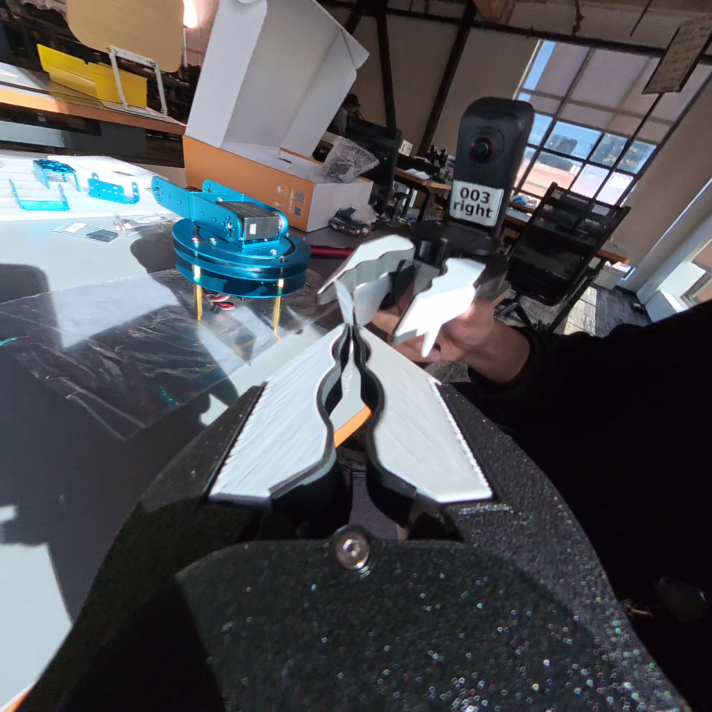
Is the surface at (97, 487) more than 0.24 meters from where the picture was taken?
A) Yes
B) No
B
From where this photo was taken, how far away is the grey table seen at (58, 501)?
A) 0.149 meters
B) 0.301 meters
A
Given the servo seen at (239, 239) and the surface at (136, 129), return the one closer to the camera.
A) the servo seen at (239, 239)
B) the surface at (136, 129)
A
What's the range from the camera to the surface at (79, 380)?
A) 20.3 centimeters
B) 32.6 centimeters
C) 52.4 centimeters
A
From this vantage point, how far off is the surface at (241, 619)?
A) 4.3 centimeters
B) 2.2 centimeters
A
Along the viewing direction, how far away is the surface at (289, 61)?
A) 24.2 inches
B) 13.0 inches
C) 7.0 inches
A
